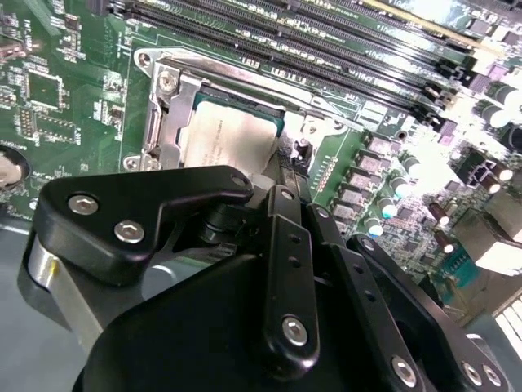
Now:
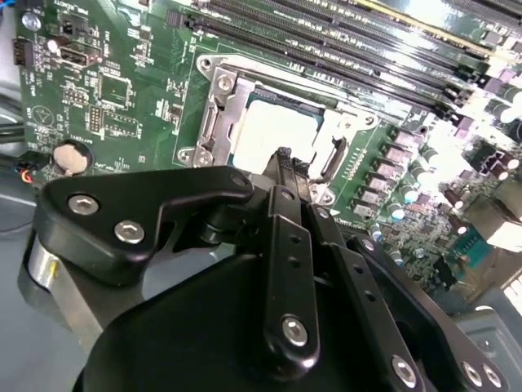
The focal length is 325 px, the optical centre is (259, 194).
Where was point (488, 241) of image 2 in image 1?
[478, 263]
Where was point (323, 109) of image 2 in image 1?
[283, 112]
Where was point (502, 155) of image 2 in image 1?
[492, 165]
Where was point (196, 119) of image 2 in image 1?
[140, 123]
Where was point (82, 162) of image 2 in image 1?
[16, 172]
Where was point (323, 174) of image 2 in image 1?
hidden
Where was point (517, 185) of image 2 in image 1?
[511, 199]
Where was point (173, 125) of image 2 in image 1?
[115, 129]
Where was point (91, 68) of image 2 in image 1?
[14, 63]
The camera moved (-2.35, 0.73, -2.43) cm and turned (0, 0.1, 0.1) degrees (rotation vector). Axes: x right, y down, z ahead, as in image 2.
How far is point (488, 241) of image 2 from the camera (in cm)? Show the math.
Match in image 1: (478, 263)
Lens distortion: small
With the camera's turn undone = (478, 263) rotated by (0, -0.1, -0.1) degrees = (477, 263)
Parallax in y = 263 − 241 = 22 px
Pixels from centre = 263 − 194 = 69 px
Depth = (focal length × move down − pixels from centre × move ahead) / parallax = (325 × 0.73 − 69 × (-2.43)) / 22 = (237.25 − (-167.67)) / 22 = 404.92 / 22 = 18.4 cm
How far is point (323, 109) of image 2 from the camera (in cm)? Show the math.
Match in image 1: (283, 112)
Lens distortion: small
With the camera's turn undone = (283, 112) rotated by (0, -0.1, -0.1) degrees = (282, 112)
Parallax in x = 282 − 323 = -41 px
Pixels from centre = 282 − 259 = 23 px
Depth = (focal length × move right − pixels from centre × move ahead) / parallax = (325 × (-2.35) − 23 × (-2.43)) / (-41) = (-763.75 − (-55.89)) / (-41) = -707.86 / (-41) = 17.3 cm
